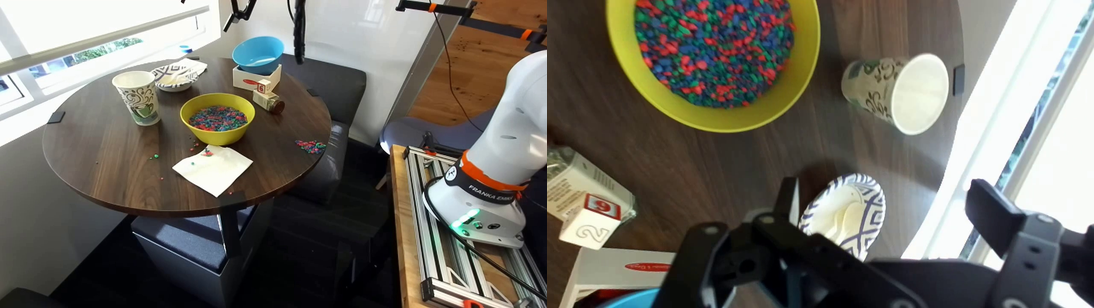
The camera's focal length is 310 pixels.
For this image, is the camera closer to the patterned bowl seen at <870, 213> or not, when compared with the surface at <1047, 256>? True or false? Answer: false
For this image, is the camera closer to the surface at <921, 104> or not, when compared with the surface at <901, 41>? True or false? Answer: true
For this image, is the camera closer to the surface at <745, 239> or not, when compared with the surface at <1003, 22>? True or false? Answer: true
